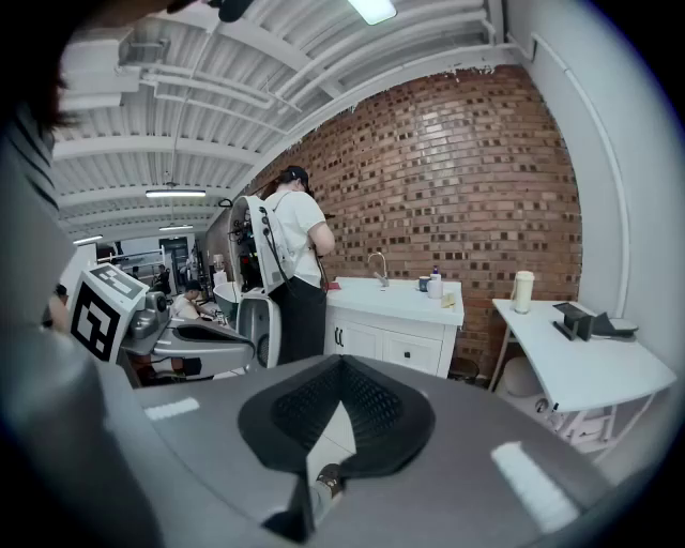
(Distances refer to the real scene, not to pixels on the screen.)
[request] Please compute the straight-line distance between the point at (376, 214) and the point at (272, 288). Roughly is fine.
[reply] approx. 0.96 m
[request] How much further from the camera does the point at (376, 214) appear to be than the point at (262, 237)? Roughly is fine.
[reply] approx. 0.60 m
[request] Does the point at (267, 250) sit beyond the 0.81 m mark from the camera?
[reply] no
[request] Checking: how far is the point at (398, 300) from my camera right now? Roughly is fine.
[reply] approx. 0.88 m
